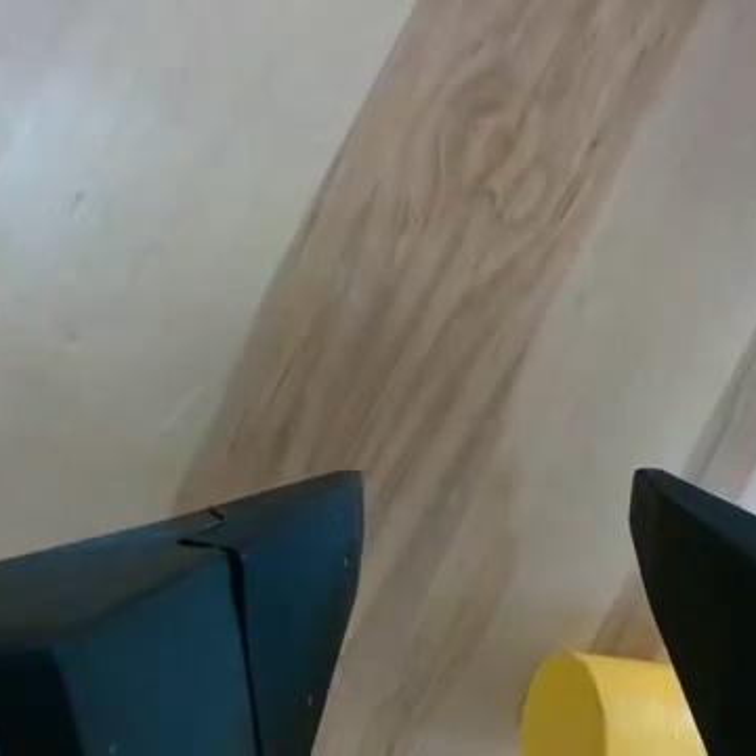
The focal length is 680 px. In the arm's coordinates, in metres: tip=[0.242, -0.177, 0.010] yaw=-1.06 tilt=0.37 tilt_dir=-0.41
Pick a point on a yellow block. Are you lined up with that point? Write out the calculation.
Yellow block: at (607, 710)
Spot straight below the gripper: (460, 475)
Error right in the image ≈ 0.019 m
Error up in the image ≈ -0.037 m
Image right, in the arm's axes = (cos(yaw), sin(yaw)) = (cos(-1.06), sin(-1.06)) = (0.489, -0.872)
Image up, in the arm's axes = (-sin(yaw), cos(yaw)) = (0.872, 0.489)
Move = error right · image right + error up · image up = 0.019 · (0.489, -0.872) + (-0.037) · (0.872, 0.489) = (-0.023, -0.035) m
New position = tip + move = (0.242, -0.177) + (-0.023, -0.035) = (0.219, -0.212) m
Distance to move = √((-0.023)² + (-0.035)²) = 0.042 m
Lined up (within 0.02 m)? 0.042 ≥ 0.02, so no
